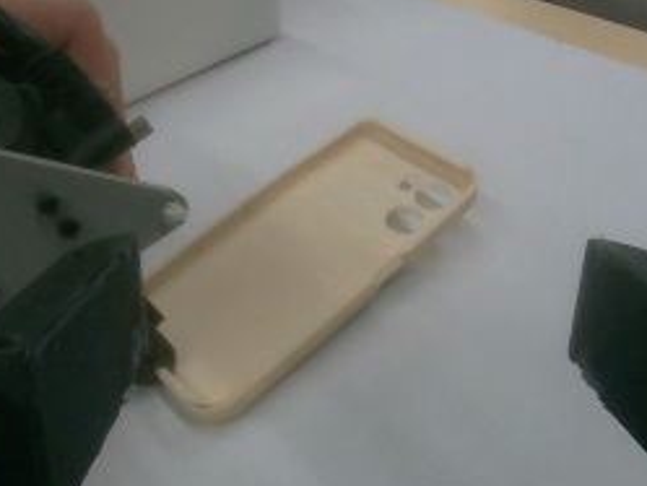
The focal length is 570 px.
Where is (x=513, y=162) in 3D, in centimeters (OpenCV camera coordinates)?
(10.6, -4.5, 32.0)

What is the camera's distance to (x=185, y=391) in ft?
0.746

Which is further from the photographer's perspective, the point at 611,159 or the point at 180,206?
the point at 611,159

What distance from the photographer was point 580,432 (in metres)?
0.213

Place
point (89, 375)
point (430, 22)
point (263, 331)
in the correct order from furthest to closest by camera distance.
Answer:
point (430, 22), point (263, 331), point (89, 375)

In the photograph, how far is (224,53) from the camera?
39.8 cm

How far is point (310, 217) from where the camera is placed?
0.296 m

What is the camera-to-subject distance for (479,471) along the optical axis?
20.5cm

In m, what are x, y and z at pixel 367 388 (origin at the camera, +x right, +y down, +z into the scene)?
(0.018, 0.058, 0.229)

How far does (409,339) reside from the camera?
9.58 inches

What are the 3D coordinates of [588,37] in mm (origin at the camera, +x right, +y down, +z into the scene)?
(213, -166, 455)

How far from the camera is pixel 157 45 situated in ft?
1.173

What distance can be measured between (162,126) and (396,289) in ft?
0.629

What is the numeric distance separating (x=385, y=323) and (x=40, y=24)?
17.3 cm

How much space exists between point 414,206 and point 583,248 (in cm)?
8.3

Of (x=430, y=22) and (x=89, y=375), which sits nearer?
(x=89, y=375)

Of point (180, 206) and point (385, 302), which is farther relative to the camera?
point (385, 302)

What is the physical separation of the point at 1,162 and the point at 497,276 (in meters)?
0.216

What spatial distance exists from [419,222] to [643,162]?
135mm

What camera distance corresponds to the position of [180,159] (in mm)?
332

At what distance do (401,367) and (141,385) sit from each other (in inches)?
4.22

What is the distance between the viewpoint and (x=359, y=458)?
8.27 inches

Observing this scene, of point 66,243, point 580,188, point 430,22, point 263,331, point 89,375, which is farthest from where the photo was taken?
point 430,22
